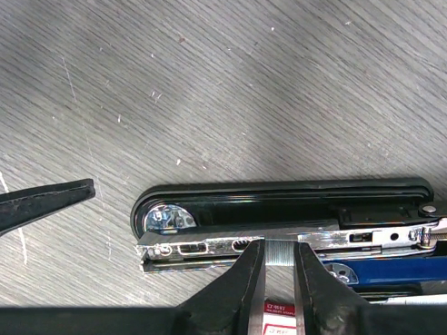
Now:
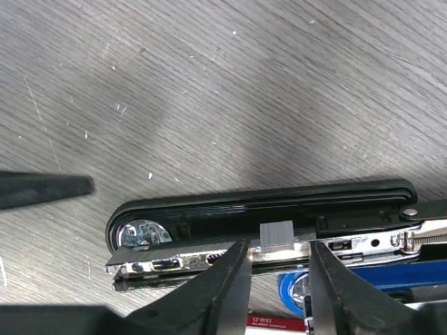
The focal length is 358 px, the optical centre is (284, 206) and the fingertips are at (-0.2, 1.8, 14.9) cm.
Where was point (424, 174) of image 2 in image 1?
[441, 174]
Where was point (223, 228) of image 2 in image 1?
[247, 216]
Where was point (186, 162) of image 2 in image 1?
[215, 151]
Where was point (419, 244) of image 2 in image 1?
[435, 240]
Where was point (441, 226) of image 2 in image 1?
out of view
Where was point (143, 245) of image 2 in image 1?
[168, 229]
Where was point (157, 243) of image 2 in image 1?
[182, 228]
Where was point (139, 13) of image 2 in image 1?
[182, 4]
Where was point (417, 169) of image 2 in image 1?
[435, 169]
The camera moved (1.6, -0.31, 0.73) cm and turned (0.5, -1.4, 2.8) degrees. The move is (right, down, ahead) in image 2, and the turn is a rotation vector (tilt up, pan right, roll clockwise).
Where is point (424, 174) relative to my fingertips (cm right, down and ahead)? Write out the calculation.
Match in image 1: (441, 174)
Lens distortion: small
Without the rotation = (441, 174) rotated by (-0.5, 1.4, -2.8) degrees = (450, 169)
Shift in x = 450 − 424 = 26 px
Pixels from centre = 450 − 284 = 166 px
Depth = (focal length × move right − pixels from centre × move ahead) ÷ shift = (358 × 1.6 − 166 × 0.73) ÷ 26 = (572.8 − 121.18) ÷ 26 = 451.62 ÷ 26 = 17.4 cm
Right of the camera = (x − centre x) × depth ÷ focal length = (424 − 284) × 17.4 ÷ 358 = 6.8 cm
Down from the camera = (y − centre y) × depth ÷ focal length = (174 − 206) × 17.4 ÷ 358 = -1.6 cm
Offset = (right, down, depth) − fingertips = (6.8, -1.6, 17.4) − (-0.2, 1.8, 14.9) = (7.0, -3.4, 2.5) cm
Would the fingertips close on that exact spot? no
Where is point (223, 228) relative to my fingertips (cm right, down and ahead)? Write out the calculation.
Match in image 1: (247, 216)
Lens distortion: small
Without the rotation = (247, 216) rotated by (-0.5, 1.4, -2.8) degrees = (256, 221)
Shift in x = 256 − 223 = 33 px
Pixels from centre = 256 − 284 = -28 px
Depth = (focal length × move right − pixels from centre × move ahead) ÷ shift = (358 × 1.6 − (-28) × 0.73) ÷ 33 = (572.8 − (-20.44)) ÷ 33 = 593.24 ÷ 33 = 18.0 cm
Right of the camera = (x − centre x) × depth ÷ focal length = (223 − 284) × 18.0 ÷ 358 = -3.1 cm
Down from the camera = (y − centre y) × depth ÷ focal length = (228 − 206) × 18.0 ÷ 358 = 1.1 cm
Offset = (right, down, depth) − fingertips = (-3.1, 1.1, 18.0) − (-0.2, 1.8, 14.9) = (-2.9, -0.7, 3.1) cm
Would the fingertips close on that exact spot? no
